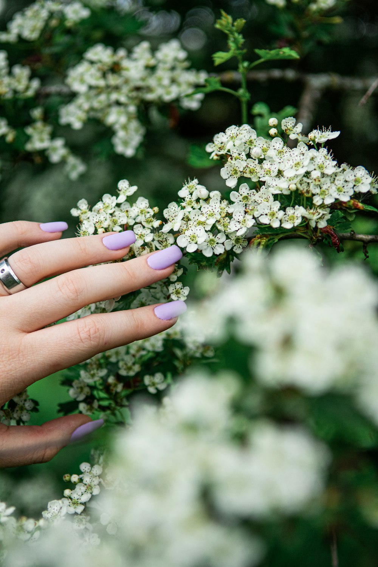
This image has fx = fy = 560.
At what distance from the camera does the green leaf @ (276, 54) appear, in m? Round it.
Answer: 0.28 m
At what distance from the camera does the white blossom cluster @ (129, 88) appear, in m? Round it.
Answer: 0.37 m
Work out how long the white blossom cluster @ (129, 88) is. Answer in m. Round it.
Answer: 0.10 m
